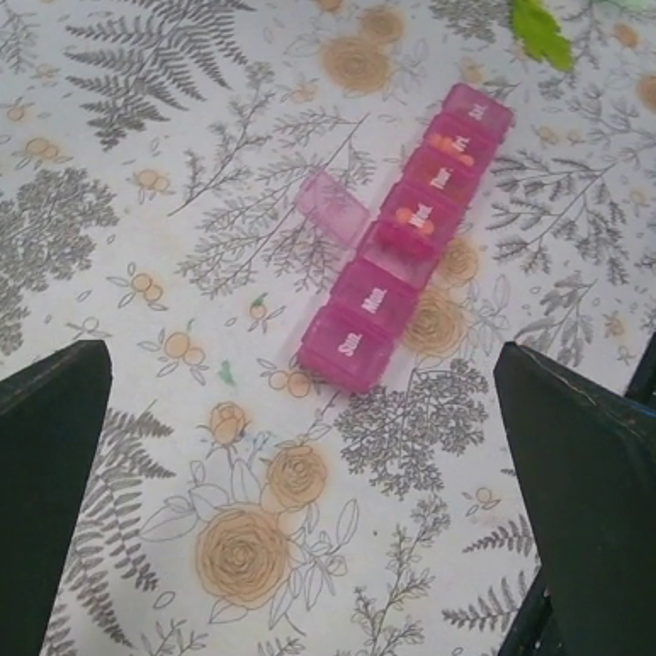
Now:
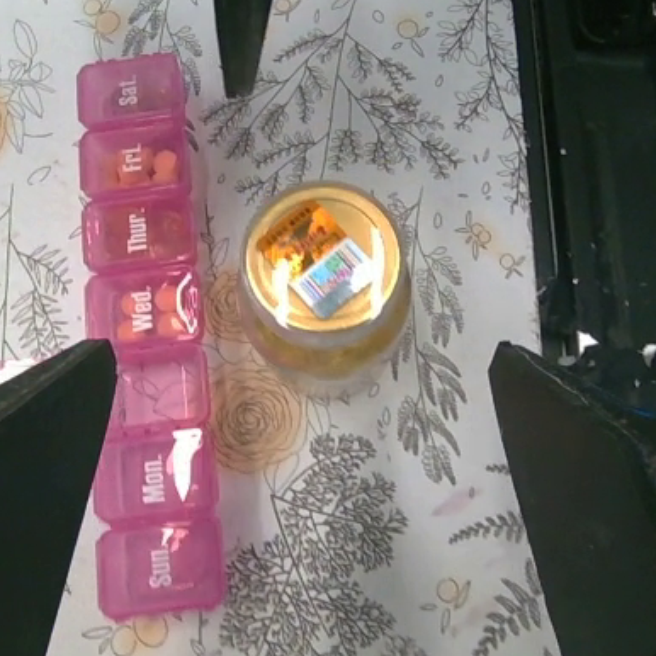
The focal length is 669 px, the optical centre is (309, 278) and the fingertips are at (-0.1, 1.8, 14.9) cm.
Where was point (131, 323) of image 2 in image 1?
[410, 217]
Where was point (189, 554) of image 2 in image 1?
[368, 351]
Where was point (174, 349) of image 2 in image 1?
[419, 247]
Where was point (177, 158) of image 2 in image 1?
[476, 164]
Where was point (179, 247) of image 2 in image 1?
[456, 203]
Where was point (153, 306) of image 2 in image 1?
[428, 218]
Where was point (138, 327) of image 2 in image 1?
[412, 221]
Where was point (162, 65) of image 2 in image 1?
[502, 112]
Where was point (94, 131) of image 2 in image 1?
[447, 115]
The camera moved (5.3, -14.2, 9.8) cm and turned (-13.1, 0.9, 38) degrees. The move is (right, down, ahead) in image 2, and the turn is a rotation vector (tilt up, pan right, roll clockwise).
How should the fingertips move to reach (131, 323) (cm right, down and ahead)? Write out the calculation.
Match in image 1: (410, 217)
Lens distortion: small
Without the rotation = (410, 217) rotated by (13.1, -0.9, -38) degrees = (292, 18)
Parallax in y = 18 - 323 = -305 px
Pixels from centre = 18 - 278 = -260 px
Depth = (focal length · move down - pixels from centre · move ahead) / parallax = (669 · (-14.2) - (-260) · 9.8) / (-305) = (-9499.8 - (-2548)) / (-305) = -6951.8 / (-305) = 22.8 cm
Right of the camera = (x - centre x) · depth / focal length = (131 - 309) · 22.8 / 669 = -6.1 cm
Down from the camera = (y - centre y) · depth / focal length = (323 - 278) · 22.8 / 669 = 1.5 cm
From the fingertips = (right, down, depth) - fingertips = (-6.1, 1.5, 22.8) - (-0.1, 1.8, 14.9) = (-6.0, -0.3, 7.9) cm
Between the fingers? no
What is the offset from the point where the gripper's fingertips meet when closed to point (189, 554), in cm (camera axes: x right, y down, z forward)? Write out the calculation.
Match in image 1: (368, 351)
Lens distortion: small
Without the rotation = (368, 351) rotated by (13.1, -0.9, -38) degrees = (342, 159)
Parallax in y = 159 - 554 = -395 px
Pixels from centre = 159 - 278 = -119 px
Depth = (focal length · move down - pixels from centre · move ahead) / parallax = (669 · (-14.2) - (-119) · 9.8) / (-395) = (-9499.8 - (-1166.2)) / (-395) = -8333.6 / (-395) = 21.1 cm
Right of the camera = (x - centre x) · depth / focal length = (189 - 309) · 21.1 / 669 = -3.8 cm
Down from the camera = (y - centre y) · depth / focal length = (554 - 278) · 21.1 / 669 = 8.7 cm
From the fingertips = (right, down, depth) - fingertips = (-3.8, 8.7, 21.1) - (-0.1, 1.8, 14.9) = (-3.7, 6.9, 6.2) cm
Between the fingers? no
